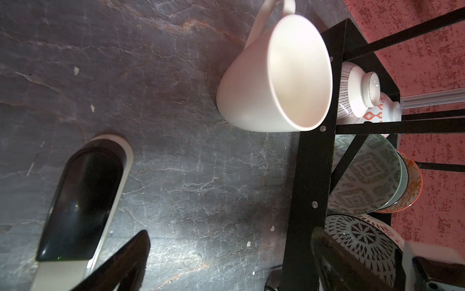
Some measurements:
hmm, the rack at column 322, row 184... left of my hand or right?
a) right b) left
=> a)
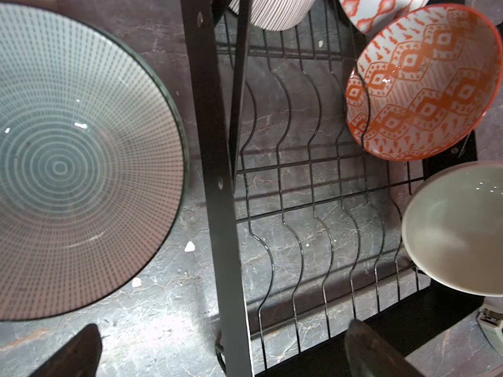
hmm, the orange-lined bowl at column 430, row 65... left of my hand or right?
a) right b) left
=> a)
